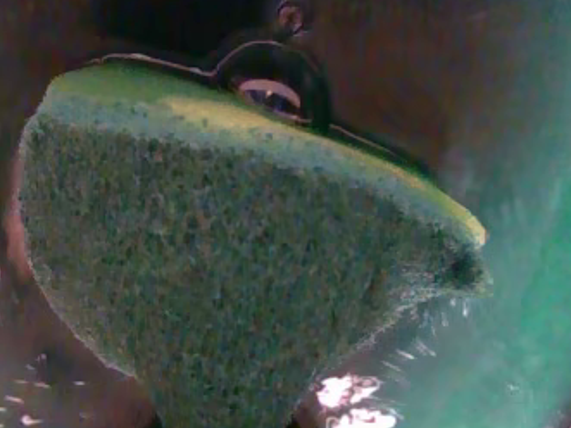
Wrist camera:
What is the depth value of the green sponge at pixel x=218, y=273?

71 mm.

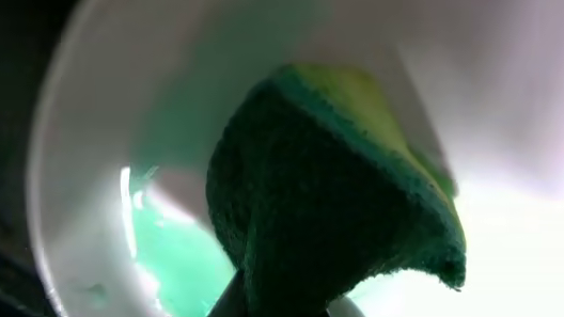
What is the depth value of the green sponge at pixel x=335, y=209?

68 mm.

